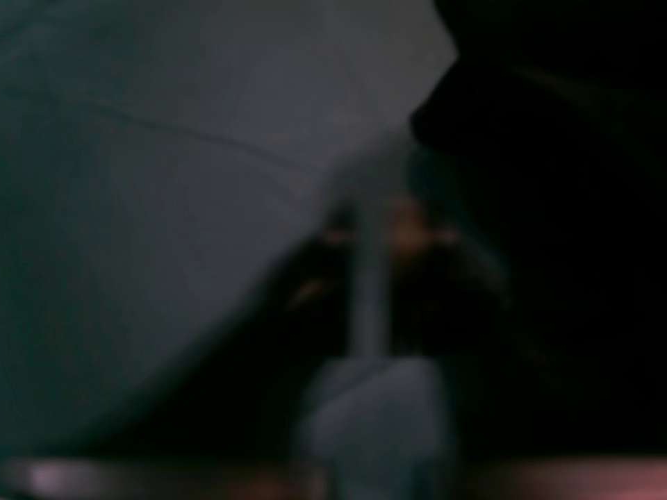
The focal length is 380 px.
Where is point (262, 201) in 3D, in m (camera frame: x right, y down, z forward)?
(-0.036, -0.025, 0.204)

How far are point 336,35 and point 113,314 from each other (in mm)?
187

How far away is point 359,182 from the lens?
0.642ft

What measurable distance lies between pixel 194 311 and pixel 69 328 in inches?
2.66

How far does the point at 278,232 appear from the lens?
20.2 centimetres

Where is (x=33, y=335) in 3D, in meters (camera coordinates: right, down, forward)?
(-0.157, 0.046, 0.221)

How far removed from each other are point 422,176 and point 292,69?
0.291 feet

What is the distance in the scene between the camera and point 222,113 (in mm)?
208

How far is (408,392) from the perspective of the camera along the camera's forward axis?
0.622ft

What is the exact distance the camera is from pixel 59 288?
21.9 centimetres

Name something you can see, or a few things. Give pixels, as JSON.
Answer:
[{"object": "black mass", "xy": [629, 207]}]

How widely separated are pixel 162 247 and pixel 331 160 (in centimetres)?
9.9

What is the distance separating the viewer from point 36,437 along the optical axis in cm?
21.9

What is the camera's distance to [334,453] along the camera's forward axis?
0.195 metres

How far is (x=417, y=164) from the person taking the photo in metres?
0.187
